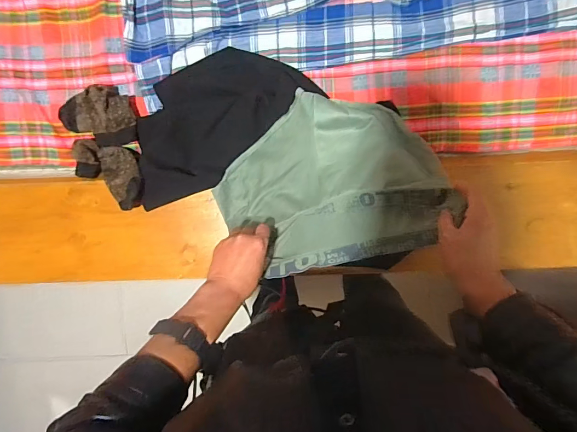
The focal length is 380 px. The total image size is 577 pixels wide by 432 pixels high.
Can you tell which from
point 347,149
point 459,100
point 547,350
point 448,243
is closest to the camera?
point 547,350

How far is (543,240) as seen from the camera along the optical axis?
2.300 feet

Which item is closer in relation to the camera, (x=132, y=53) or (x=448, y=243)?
(x=448, y=243)

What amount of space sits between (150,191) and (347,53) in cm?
45.6

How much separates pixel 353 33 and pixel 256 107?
0.232 meters

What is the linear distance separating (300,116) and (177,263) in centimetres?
37.1

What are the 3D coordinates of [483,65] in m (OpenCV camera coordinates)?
(0.355, -0.274, 0.690)

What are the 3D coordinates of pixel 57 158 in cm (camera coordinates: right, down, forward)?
(-47.4, -11.8, 77.7)

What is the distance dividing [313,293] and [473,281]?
0.421 metres

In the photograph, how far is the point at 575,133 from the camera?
70.7 centimetres

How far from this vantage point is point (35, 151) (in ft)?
2.539

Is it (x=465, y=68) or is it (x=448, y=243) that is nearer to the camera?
(x=448, y=243)

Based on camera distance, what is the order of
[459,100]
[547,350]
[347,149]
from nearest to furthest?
[547,350] < [347,149] < [459,100]

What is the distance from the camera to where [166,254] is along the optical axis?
2.441ft

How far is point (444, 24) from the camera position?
0.688m

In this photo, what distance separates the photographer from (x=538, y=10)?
0.677m

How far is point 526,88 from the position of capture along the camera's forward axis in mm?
693

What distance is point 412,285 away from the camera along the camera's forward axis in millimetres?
735

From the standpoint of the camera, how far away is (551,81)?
0.690 metres

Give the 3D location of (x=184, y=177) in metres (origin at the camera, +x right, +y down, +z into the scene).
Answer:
(-0.199, -0.074, 0.722)

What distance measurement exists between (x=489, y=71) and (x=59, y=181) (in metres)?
0.857

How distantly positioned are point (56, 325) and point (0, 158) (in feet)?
4.374

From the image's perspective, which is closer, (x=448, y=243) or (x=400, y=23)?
(x=448, y=243)
